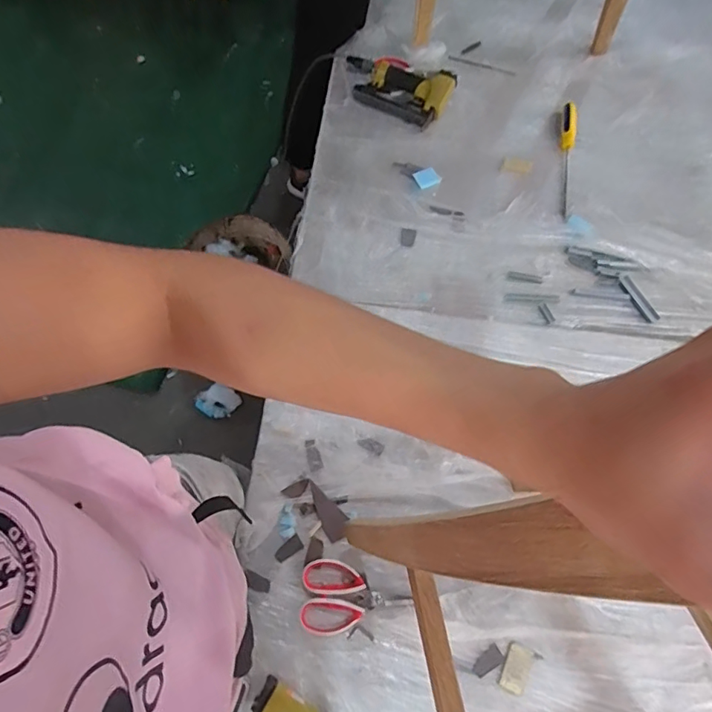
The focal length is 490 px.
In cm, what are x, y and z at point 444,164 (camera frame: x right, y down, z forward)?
(18.4, -39.7, 101.5)

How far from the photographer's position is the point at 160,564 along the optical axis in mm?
363

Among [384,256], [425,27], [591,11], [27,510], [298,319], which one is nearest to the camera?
[27,510]

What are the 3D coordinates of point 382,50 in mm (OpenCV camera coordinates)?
(62, -714, 1146)

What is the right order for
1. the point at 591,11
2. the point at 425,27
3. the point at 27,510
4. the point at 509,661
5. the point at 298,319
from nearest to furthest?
the point at 27,510 < the point at 298,319 < the point at 509,661 < the point at 425,27 < the point at 591,11

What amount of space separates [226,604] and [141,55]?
2079 millimetres

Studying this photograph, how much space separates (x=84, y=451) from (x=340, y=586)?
1.527 ft

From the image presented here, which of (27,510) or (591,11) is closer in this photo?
(27,510)

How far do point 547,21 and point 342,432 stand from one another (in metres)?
1.14

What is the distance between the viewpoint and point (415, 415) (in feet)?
0.74

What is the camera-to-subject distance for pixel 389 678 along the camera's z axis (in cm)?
69.1

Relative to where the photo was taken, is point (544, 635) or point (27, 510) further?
point (544, 635)

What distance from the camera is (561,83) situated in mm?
1104

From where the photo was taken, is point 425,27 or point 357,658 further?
point 425,27

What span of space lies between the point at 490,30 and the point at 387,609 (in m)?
1.26

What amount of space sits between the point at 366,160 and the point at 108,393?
95.9cm

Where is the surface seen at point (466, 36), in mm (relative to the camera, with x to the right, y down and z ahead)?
(258, -747, 1146)

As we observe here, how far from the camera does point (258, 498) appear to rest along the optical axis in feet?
2.54

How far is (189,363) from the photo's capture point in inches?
10.98

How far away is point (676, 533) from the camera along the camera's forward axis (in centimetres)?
13.7

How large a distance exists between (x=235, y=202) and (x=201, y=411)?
785 millimetres

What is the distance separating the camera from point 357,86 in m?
1.07

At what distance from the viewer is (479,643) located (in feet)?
2.30
